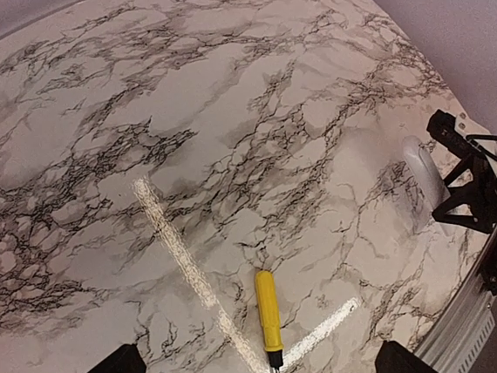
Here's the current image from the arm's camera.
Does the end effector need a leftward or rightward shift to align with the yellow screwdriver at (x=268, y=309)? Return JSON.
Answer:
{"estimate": "right"}
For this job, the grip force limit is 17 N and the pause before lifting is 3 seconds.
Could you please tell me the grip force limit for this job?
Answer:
17 N
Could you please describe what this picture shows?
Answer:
A marble-patterned surface has pale speckled strips and a yellow-handled tool on it, with dark gripper tips at the bottom edge and a black and white device at the right.
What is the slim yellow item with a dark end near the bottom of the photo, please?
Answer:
A hand tool, likely a screwdriver
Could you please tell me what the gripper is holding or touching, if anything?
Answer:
The gripper doesn't appear to be holding or touching anything.
